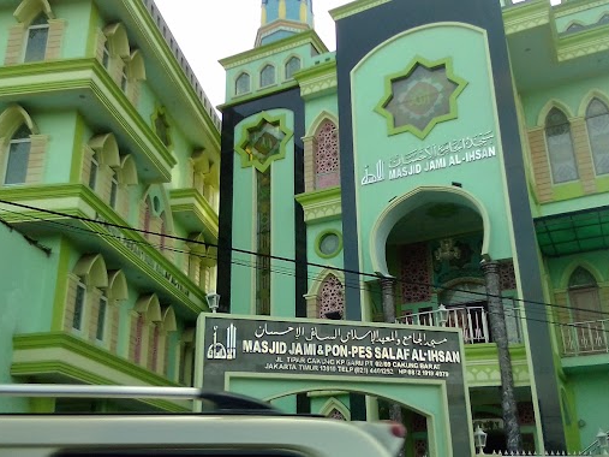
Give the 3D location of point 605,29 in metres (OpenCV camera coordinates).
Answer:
(7.05, -4.65, 15.50)

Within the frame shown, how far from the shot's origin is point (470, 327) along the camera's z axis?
13705 mm

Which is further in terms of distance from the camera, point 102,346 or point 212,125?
point 212,125

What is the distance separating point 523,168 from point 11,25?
39.4ft

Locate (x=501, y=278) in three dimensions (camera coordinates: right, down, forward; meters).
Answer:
(4.62, 1.17, 15.61)

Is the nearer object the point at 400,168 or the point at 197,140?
the point at 400,168

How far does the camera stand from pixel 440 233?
55.7 feet

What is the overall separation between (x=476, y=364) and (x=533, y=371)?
3.69 ft

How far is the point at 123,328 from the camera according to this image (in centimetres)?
1599

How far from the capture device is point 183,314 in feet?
63.7

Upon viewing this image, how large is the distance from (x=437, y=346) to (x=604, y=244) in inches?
270

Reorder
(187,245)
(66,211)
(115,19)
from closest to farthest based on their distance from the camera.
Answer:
(66,211)
(115,19)
(187,245)

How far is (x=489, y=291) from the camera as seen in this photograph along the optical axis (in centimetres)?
1351

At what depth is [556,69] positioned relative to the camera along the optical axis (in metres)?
16.2

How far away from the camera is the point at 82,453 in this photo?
2020mm

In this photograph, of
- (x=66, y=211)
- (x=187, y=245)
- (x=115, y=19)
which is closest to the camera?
(x=66, y=211)

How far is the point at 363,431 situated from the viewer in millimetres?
2121

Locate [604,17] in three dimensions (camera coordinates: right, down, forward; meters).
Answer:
(8.48, -5.95, 18.72)

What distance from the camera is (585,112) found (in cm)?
1622

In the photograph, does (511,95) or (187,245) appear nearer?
(511,95)

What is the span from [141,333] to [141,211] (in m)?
3.16

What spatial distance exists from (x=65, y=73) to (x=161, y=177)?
4.12 m

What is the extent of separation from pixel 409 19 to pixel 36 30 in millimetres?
8870
